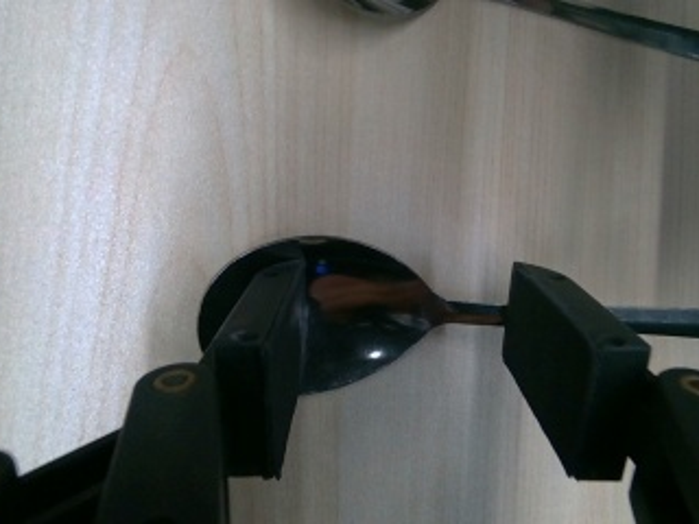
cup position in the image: can't see any cup
the spoon at (x=368, y=328) z-depth (cm): 9.5
